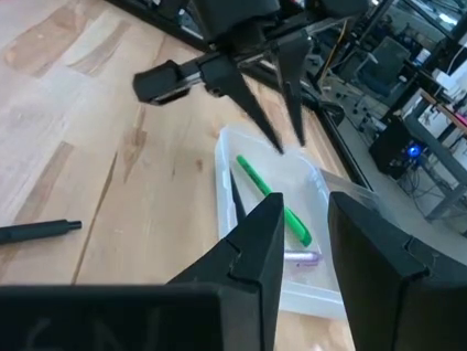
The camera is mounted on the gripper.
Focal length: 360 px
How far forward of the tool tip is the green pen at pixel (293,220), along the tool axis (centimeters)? Approximately 23.1 cm.
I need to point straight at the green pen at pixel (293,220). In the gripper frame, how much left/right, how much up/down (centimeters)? Right by 0.4 cm, then down by 14.2 cm.
